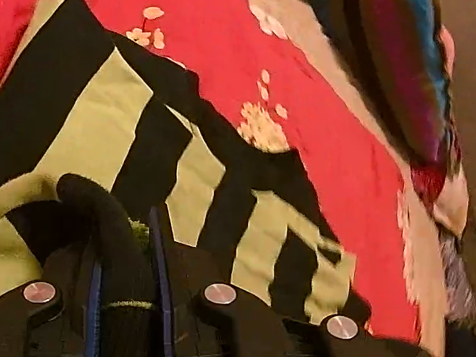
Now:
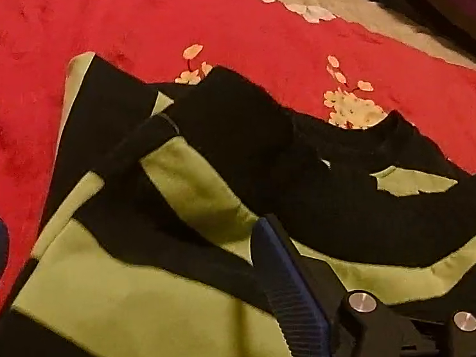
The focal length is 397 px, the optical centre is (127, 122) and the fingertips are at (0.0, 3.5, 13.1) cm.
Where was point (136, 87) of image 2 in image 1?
[96, 30]
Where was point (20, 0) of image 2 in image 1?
out of view
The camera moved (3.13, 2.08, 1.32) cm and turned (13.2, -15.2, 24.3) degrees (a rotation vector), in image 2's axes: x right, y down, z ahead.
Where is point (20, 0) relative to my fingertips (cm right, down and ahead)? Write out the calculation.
Same point in image 1: out of view, so can't triangulate
Depth ≈ 32.0 cm
Right of the camera ≈ -9.1 cm
Down from the camera ≈ -10.4 cm
From the fingertips = (right, down, depth) − fingertips = (-9.1, -10.4, 32.0) − (0.0, 3.5, 13.1) = (-9.1, -13.9, 18.9) cm
Is that point where the fingertips would close? no
